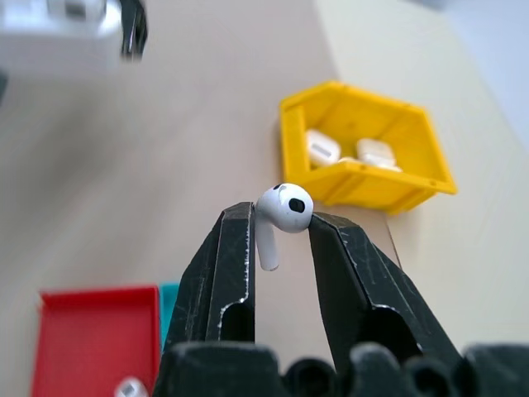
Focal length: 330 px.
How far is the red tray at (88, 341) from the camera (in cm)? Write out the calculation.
Actual size ≈ 7.6 cm
Endpoints: (39, 341), (159, 341)
Size in the image = 159 − 39 = 120 px
Distance from the camera = focal length × actual size ÷ size in the image = 330 × 7.6 ÷ 120 = 20.9 cm
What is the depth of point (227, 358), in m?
0.05
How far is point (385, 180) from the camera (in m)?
0.33
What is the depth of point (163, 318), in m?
0.24
